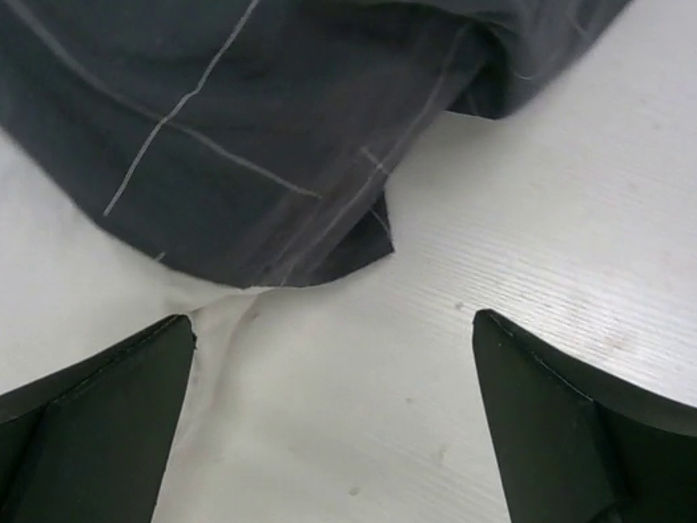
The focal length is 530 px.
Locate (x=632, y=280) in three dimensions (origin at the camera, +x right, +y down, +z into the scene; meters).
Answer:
(0.166, 0.011, 0.305)

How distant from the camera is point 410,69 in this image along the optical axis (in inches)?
8.36

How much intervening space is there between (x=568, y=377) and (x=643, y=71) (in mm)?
316

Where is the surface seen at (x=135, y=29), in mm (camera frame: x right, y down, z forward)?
(-63, -69, 154)

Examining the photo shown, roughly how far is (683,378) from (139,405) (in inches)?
11.59

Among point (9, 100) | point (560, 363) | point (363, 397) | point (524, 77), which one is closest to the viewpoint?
point (560, 363)

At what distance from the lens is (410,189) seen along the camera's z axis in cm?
33.3

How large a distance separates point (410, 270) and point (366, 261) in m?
0.029

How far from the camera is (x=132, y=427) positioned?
108 mm

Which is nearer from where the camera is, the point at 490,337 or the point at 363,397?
the point at 490,337

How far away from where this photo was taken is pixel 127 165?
170 millimetres

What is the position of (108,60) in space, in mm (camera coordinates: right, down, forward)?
(-72, -60, 155)

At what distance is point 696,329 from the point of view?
295 mm

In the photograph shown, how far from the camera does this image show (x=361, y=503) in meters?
0.298

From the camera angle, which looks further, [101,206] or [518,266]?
[518,266]

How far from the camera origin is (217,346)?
32.7 centimetres

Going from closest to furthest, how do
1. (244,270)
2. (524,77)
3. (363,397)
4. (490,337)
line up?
1. (490,337)
2. (244,270)
3. (524,77)
4. (363,397)

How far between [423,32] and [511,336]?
13.5cm

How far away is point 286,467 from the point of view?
30.7 cm

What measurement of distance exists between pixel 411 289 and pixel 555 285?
85 mm

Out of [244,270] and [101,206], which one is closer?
[101,206]

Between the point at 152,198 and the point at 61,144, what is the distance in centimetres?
3.2

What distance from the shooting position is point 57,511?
3.21 inches
